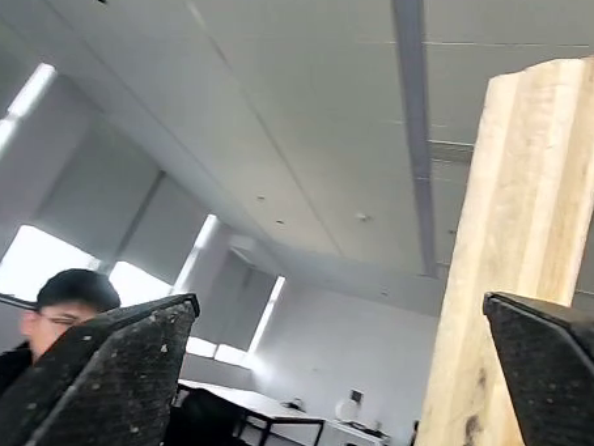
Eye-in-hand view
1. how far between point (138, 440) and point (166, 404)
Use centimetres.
1.3cm
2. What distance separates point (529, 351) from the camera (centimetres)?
7.3cm
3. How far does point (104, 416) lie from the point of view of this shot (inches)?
2.5in
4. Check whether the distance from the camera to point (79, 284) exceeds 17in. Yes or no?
yes
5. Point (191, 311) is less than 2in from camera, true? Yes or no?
no
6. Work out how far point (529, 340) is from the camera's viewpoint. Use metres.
0.073m
